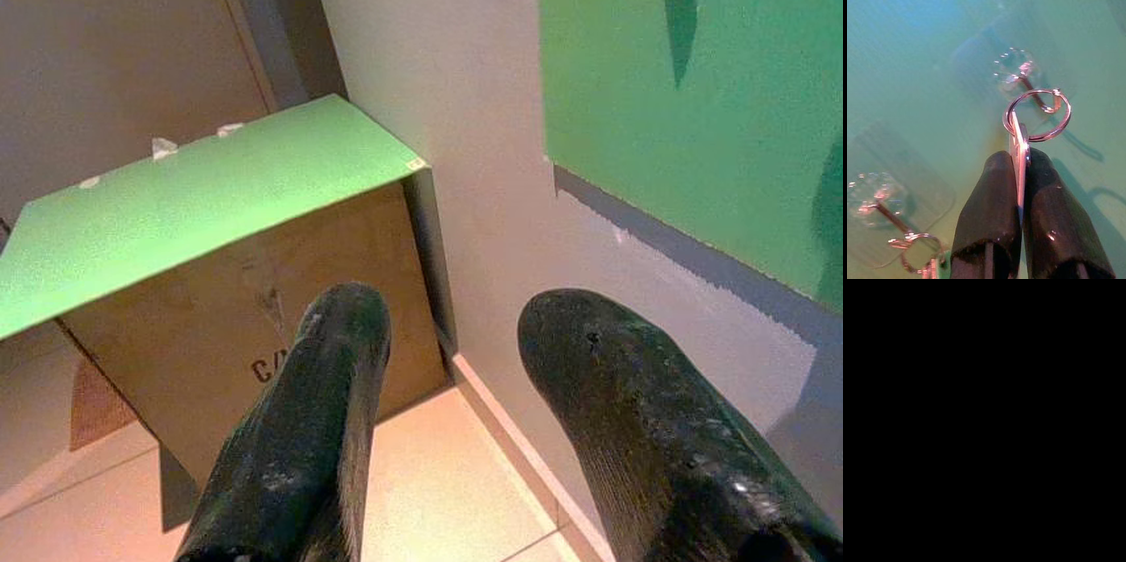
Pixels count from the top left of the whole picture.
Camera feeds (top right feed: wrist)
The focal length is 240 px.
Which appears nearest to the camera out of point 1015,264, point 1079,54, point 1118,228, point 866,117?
point 1015,264

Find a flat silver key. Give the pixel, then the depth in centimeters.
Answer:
(1018, 147), 8.2 centimeters

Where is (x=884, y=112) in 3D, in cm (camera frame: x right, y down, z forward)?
(-4.6, -1.2, 10.7)

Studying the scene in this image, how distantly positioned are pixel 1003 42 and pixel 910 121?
0.06 m

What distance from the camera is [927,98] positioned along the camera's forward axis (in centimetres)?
11.1

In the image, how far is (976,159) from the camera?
0.401 feet

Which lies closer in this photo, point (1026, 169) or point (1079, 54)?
point (1026, 169)

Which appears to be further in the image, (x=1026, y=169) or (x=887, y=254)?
(x=887, y=254)

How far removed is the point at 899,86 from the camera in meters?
0.11

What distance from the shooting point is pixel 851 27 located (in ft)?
0.32

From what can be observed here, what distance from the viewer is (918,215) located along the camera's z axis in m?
0.12

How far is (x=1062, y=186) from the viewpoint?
7.2 centimetres

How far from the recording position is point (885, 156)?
0.363 feet

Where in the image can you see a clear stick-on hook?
[1028, 87]

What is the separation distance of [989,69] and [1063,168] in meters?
0.07

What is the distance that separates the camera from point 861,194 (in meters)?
0.11

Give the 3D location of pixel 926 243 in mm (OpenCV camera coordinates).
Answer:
(-31, 54, 123)

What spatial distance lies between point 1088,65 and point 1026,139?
7.5 cm

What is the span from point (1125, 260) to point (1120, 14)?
0.16 metres
